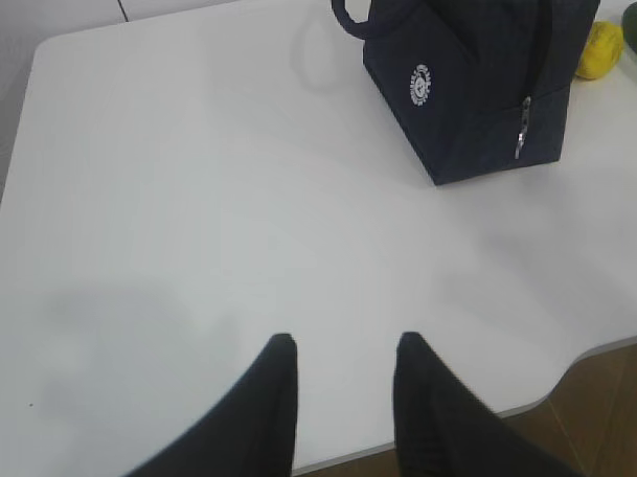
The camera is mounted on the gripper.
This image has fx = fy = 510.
Input: Straight-line distance, gripper fingertips to the little round logo at column 421, row 85?
Output: 0.374 meters
